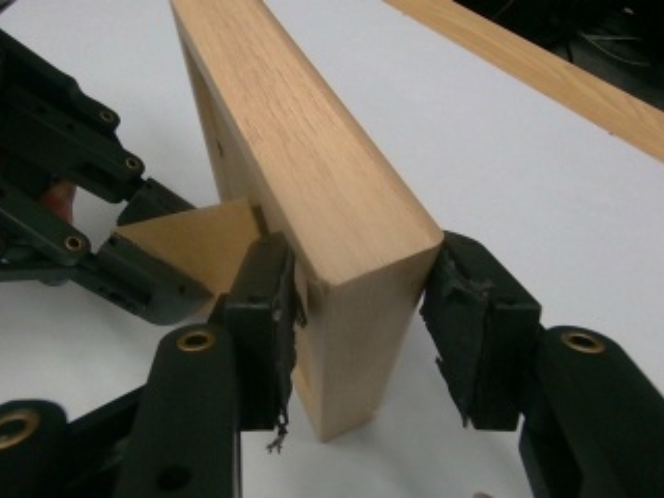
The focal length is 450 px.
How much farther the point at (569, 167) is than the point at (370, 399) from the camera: 12.6 cm.
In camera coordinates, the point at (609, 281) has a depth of 23.7 cm.
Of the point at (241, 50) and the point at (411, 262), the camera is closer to the point at (411, 262).
